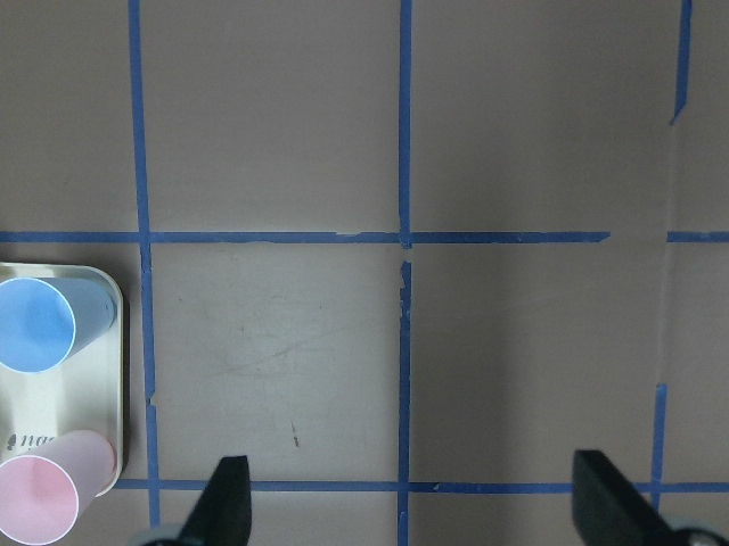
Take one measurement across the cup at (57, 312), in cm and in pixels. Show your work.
Real size ≈ 7.2 cm
Edges: (57, 278), (57, 365)
Apparent size = 365 - 278 = 87 px
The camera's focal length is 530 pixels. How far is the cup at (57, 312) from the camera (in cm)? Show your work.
Distance = focal length × real size / apparent size = 530 × 7.2 / 87 = 43.9 cm
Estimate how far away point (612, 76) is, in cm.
46.9
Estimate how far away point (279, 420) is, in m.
0.505
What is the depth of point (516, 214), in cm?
48.2
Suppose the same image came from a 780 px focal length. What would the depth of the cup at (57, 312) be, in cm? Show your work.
Distance = focal length × real size / apparent size = 780 × 7.2 / 87 = 64.6 cm
